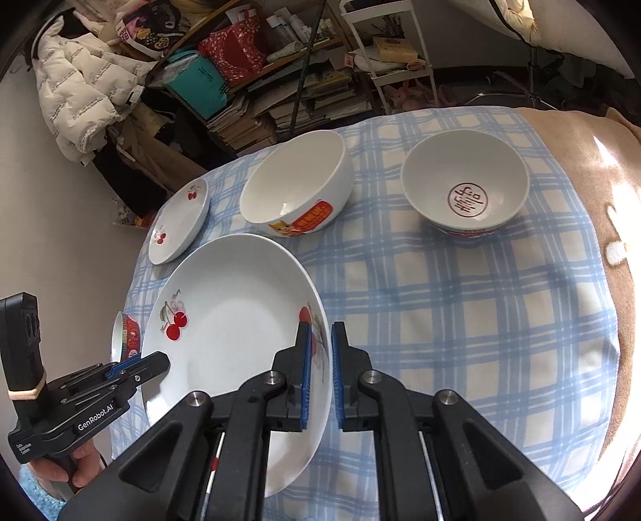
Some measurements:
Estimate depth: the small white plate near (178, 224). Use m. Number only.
0.447
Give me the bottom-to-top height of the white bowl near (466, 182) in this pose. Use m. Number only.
0.047
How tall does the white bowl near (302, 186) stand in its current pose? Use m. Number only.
0.064
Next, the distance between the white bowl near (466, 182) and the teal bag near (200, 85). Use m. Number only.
0.954
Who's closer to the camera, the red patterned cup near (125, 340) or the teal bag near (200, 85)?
red patterned cup
